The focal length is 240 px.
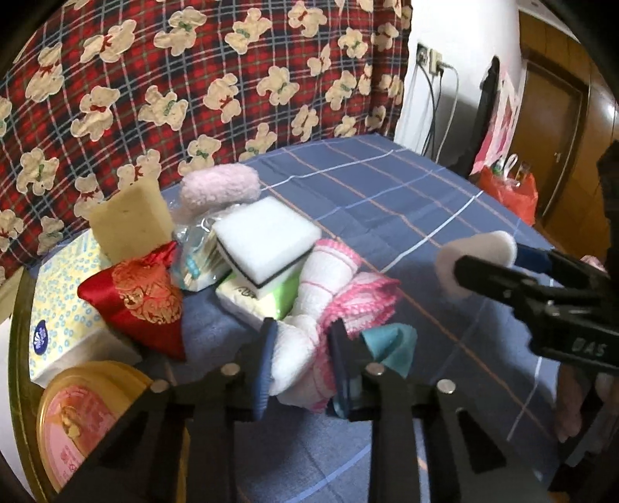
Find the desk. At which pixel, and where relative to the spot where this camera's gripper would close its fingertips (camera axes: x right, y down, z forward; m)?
(406, 216), offset (0.125, -0.092, 0.132)

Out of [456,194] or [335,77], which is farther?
[335,77]

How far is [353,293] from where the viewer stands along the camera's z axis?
13.0cm

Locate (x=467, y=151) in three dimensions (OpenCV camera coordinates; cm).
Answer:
(56.4, -38.5, 59.5)

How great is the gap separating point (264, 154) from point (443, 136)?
59.9cm

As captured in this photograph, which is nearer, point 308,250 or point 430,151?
point 308,250

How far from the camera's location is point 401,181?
32.9 cm

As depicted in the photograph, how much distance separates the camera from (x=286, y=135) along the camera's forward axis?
1.270 feet

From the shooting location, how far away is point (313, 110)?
378 millimetres

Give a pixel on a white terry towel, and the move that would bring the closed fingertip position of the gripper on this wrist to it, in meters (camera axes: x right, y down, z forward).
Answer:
(298,344), offset (-0.002, 0.003, -0.025)

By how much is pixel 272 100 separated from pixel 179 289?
1.103 feet

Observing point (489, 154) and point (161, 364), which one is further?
point (489, 154)

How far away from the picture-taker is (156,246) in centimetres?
17.4

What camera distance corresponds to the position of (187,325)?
0.517 feet

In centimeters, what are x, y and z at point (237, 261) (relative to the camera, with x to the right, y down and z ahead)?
(-3.9, -0.2, 13.8)

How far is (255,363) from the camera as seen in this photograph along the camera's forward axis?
0.083m

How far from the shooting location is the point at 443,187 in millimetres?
329

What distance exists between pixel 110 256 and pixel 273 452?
7.50 inches

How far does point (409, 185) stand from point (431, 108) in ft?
1.816
